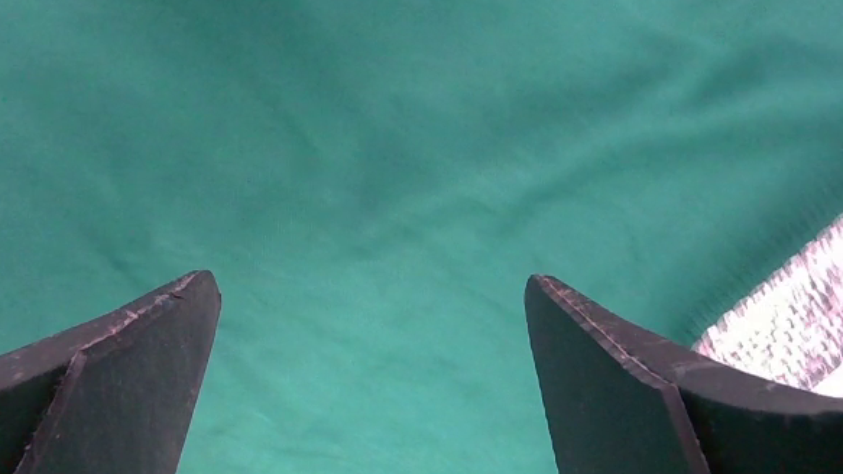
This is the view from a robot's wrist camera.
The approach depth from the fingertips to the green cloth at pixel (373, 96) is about 10.7 cm.
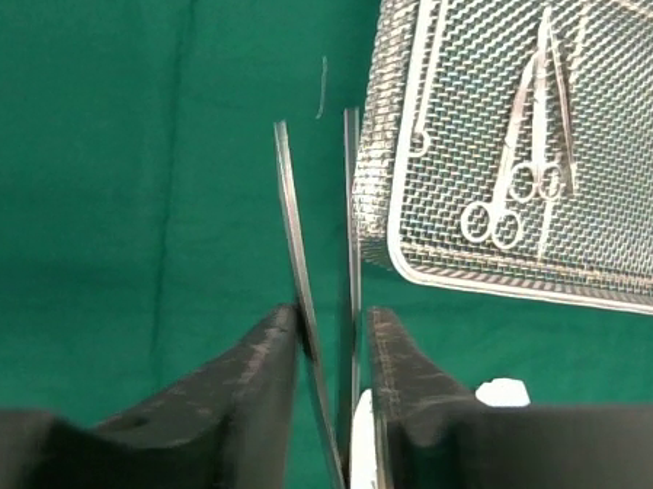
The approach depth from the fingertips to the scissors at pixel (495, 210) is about 19.6 cm.
